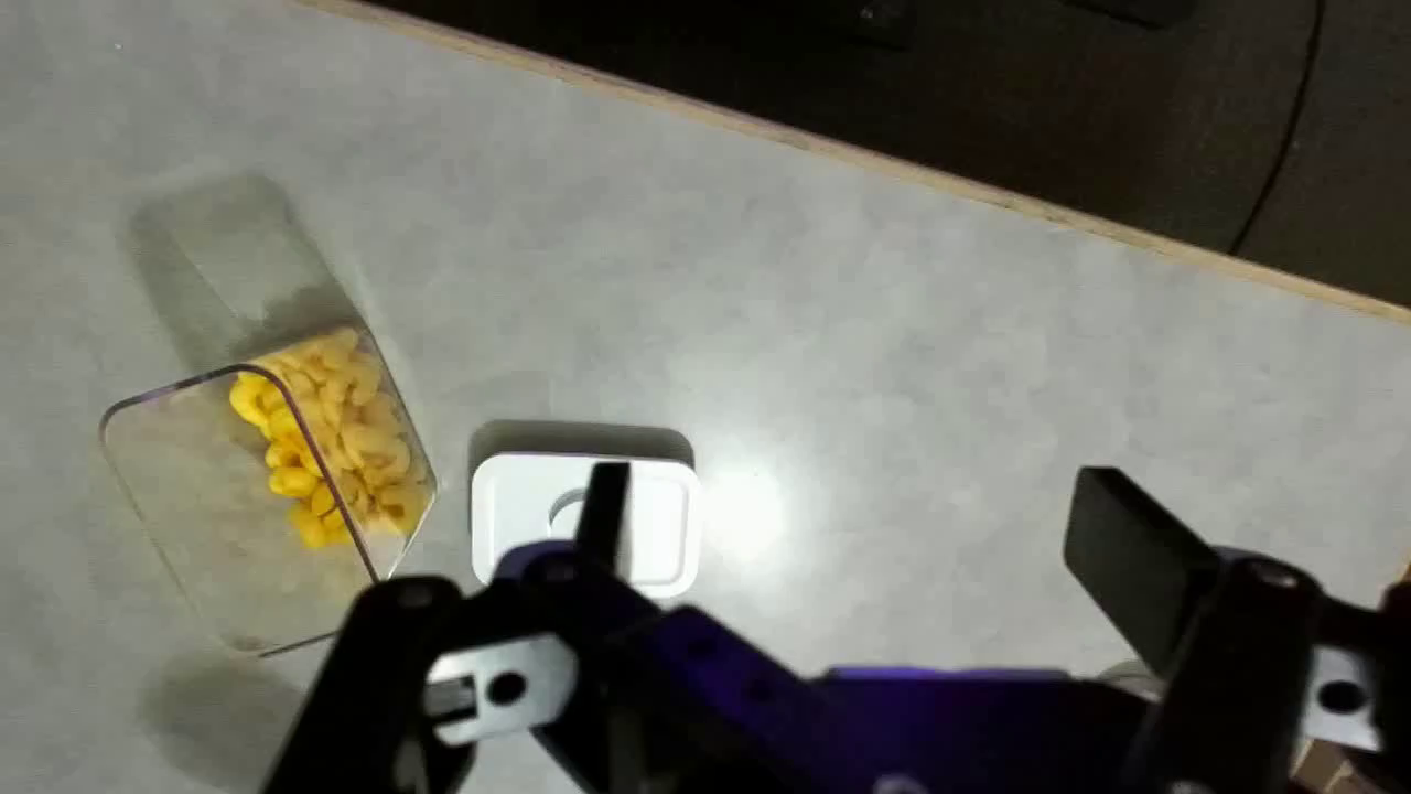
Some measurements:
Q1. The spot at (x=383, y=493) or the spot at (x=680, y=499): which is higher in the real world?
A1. The spot at (x=383, y=493) is higher.

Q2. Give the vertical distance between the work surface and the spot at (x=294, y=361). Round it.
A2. Its height is 0.06 m.

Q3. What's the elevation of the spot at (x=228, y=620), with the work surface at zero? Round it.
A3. It's 0.15 m up.

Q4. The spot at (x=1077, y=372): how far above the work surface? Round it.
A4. It's 0.00 m up.

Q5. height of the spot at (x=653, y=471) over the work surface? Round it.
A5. Its height is 0.02 m.

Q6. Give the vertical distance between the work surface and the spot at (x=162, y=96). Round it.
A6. It's 0.00 m up.

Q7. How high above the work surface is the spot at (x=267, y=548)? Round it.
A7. Its height is 0.03 m.

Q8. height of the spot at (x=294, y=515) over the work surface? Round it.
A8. It's 0.05 m up.

